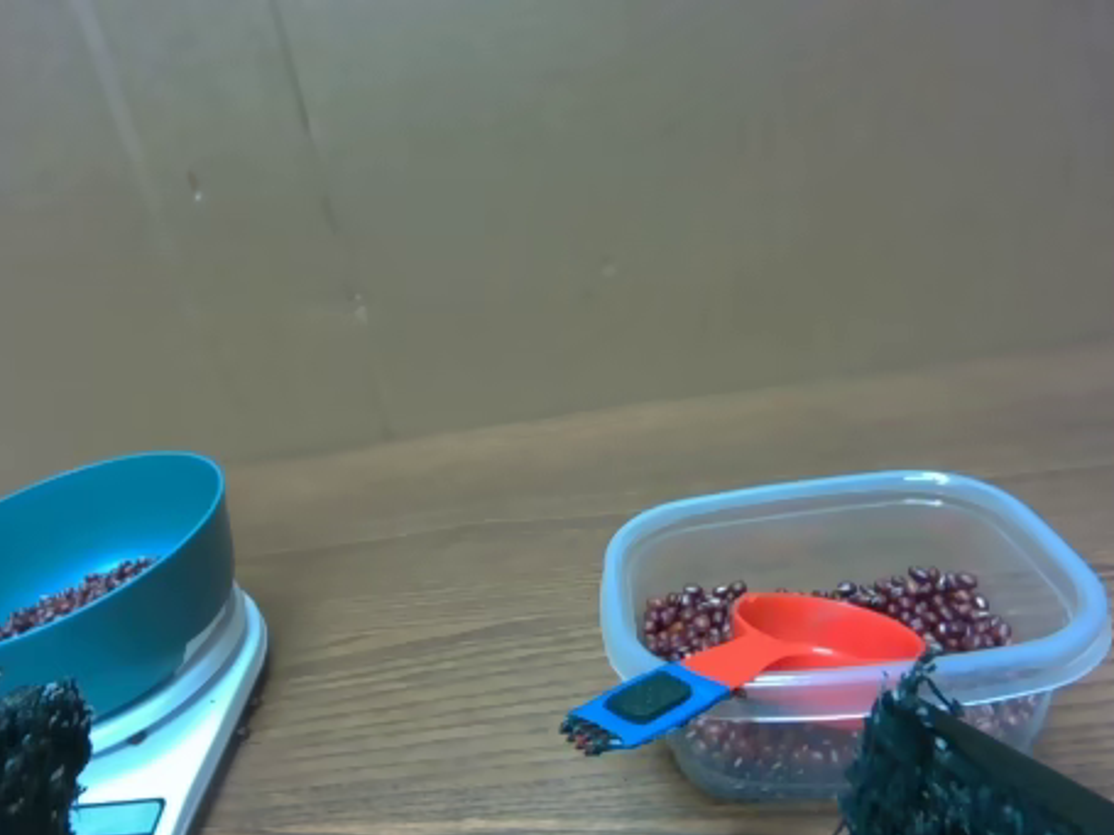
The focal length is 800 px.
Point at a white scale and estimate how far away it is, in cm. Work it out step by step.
Pixel: (160, 745)
Edge pixels: (116, 715), (218, 767)
Size in the image = sqrt((218 - 116)^2 + (767 - 715)^2) = 114 px
Actual size ≈ 5.1 cm
Depth = focal length * actual size / size in the image = 800 * 5.1 / 114 = 35.8 cm
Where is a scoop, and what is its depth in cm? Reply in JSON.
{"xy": [796, 632], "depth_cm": 28.1}
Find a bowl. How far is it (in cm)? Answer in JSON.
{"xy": [133, 505], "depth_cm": 44.5}
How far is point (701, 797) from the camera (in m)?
0.29
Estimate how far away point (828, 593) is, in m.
0.34
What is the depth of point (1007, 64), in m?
0.49
